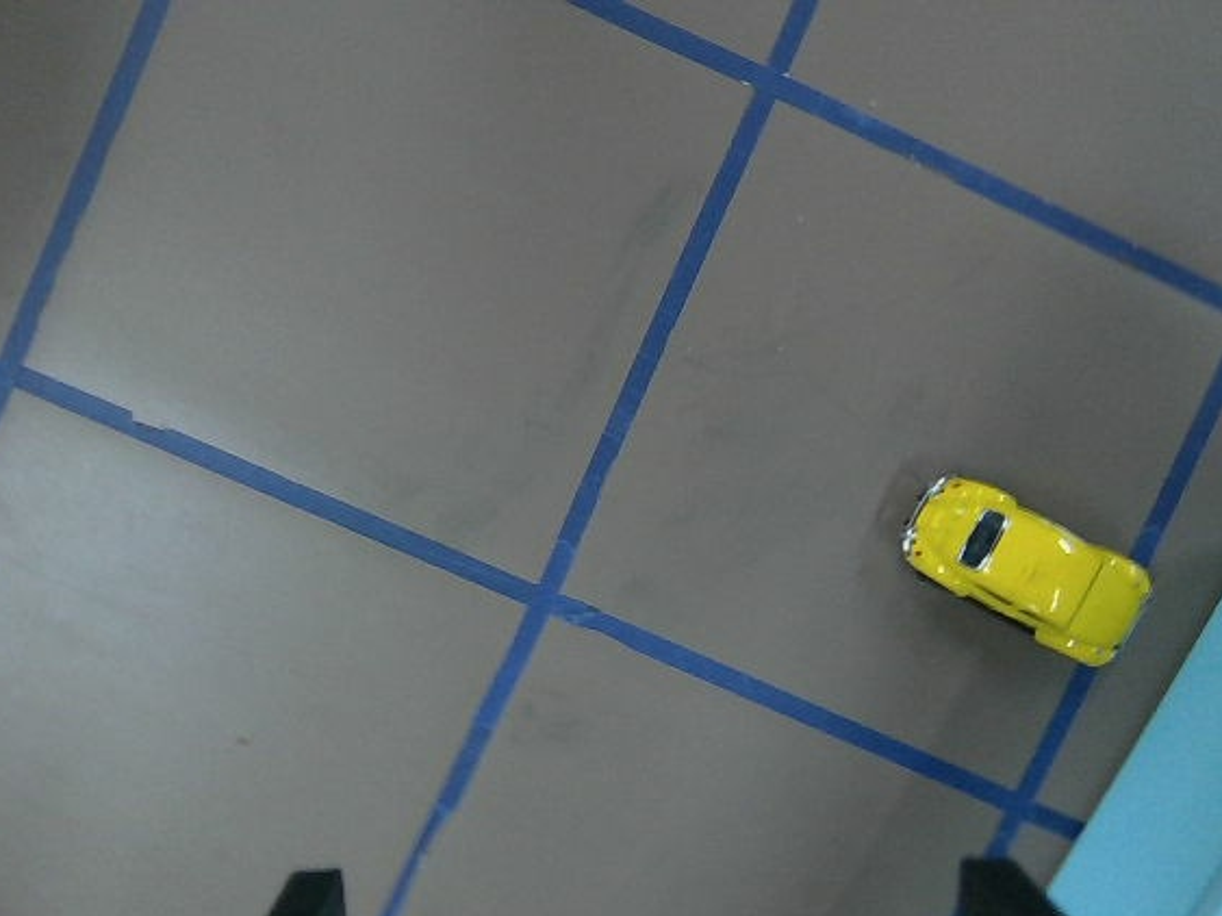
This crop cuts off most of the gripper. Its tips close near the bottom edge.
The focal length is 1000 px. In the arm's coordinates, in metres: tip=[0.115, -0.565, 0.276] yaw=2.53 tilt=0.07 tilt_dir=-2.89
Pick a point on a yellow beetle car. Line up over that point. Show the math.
Yellow beetle car: pixel (973, 541)
Spot straight below the gripper: (574, 625)
Error right in the image ≈ 0.166 m
Error up in the image ≈ 0.037 m
Image right, in the arm's axes = (cos(yaw), sin(yaw)) = (cos(2.53), sin(2.53)) = (-0.819, 0.574)
Image up, in the arm's axes = (-sin(yaw), cos(yaw)) = (-0.574, -0.819)
Move = error right × image right + error up × image up = 0.166 × (-0.819, 0.574) + 0.037 × (-0.574, -0.819) = (-0.157, 0.065) m
Goal = tip + move = (0.115, -0.565) + (-0.157, 0.065) = (-0.042, -0.500) m
Distance to move = √((-0.157)² + 0.065²) = 0.170 m
Lined up before the move (within 0.02 m)? 0.170 ≥ 0.02, so no
